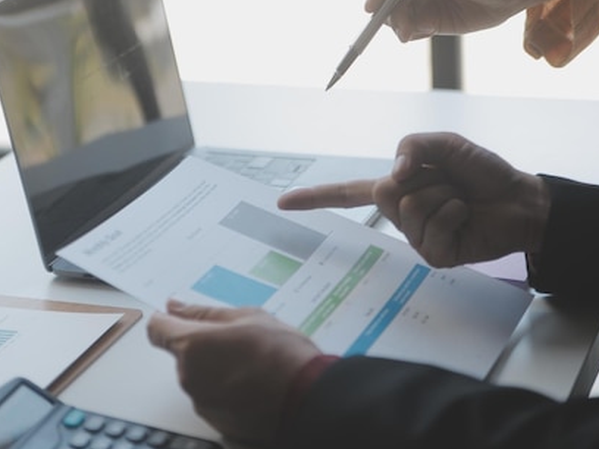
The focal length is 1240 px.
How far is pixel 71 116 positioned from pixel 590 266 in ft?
1.80

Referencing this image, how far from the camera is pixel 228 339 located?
0.94 m

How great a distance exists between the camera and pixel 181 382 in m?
0.96

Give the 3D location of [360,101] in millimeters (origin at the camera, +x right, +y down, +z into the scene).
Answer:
(87, -175, 1762)

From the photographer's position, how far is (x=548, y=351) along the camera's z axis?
1.10 meters

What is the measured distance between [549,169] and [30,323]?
660 millimetres

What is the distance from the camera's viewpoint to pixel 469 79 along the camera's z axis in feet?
10.2

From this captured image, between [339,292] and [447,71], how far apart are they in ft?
6.61

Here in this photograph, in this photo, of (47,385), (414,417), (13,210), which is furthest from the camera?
(13,210)

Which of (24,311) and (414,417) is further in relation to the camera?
(24,311)

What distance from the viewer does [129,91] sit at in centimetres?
141

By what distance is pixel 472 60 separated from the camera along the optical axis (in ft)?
10.2

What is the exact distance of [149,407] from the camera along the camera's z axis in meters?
1.03

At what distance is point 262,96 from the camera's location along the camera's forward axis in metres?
1.80

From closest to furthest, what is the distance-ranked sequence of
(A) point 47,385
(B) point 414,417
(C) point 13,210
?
1. (B) point 414,417
2. (A) point 47,385
3. (C) point 13,210

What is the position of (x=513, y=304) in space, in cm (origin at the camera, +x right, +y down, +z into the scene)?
(20, 7, 114)

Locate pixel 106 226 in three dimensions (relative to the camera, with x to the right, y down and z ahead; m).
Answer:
(-0.18, 0.00, 1.12)

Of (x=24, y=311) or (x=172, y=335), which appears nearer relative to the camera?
(x=172, y=335)

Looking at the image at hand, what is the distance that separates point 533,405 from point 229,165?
2.22ft

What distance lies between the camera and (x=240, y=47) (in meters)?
3.38

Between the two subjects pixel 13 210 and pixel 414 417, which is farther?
pixel 13 210

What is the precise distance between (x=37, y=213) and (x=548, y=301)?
1.67ft

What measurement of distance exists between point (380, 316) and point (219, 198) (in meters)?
0.22
